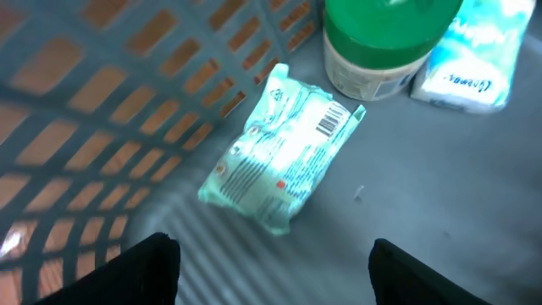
[request] Viewing the camera frame correctly, on which side of the gripper is the barcode, right or left?
[reply] right
[request] Would at least one of these be false in the camera view: 'the green-lidded jar is right of the gripper', 'the gripper is left of the green-lidded jar'?
[reply] no
[request] If the robot finishes with the blue-white tissue pack and moves on to the mint-green packet located at (284,157), is its sideways motion in the image to the left or right?
[reply] left
[request] A speaker who always confuses left and right asks for 'the left one' of the green-lidded jar and the blue-white tissue pack in this picture. Which do they actually want, the blue-white tissue pack or the green-lidded jar?
[reply] the blue-white tissue pack
